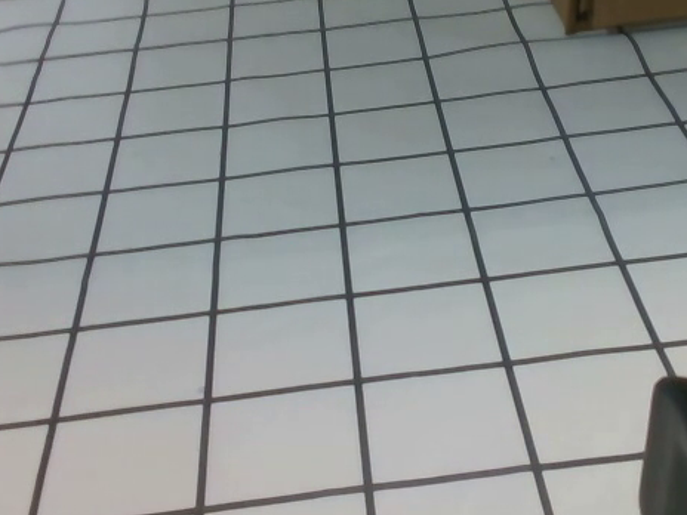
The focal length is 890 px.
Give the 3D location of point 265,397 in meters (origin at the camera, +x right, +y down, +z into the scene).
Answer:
(-0.024, 0.044, 0.284)

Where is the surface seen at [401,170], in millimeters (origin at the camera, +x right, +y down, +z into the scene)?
(24, -35, 364)

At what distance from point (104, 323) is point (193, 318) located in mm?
31

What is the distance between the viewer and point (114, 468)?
0.270 m

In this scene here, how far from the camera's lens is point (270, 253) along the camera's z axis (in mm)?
334

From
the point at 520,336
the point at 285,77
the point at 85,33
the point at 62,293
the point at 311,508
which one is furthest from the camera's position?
the point at 85,33

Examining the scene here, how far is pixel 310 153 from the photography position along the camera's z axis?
0.378m

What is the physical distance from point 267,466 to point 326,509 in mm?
23

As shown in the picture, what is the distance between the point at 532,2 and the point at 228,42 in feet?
0.511

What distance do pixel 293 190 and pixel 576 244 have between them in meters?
0.113

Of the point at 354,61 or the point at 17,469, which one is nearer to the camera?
the point at 17,469

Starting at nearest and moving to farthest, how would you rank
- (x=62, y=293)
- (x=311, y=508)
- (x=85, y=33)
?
1. (x=311, y=508)
2. (x=62, y=293)
3. (x=85, y=33)

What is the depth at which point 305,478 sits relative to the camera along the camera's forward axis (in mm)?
260

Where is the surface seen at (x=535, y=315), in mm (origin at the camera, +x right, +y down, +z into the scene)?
(64, 20, 297)

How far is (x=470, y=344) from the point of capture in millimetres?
291

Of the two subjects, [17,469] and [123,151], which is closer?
[17,469]

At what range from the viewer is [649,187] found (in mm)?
341

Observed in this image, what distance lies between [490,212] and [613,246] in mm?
47

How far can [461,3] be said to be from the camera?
463 mm

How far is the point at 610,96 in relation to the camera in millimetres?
388

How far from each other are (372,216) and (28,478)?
15.1 cm

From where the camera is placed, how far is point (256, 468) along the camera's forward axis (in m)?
0.264
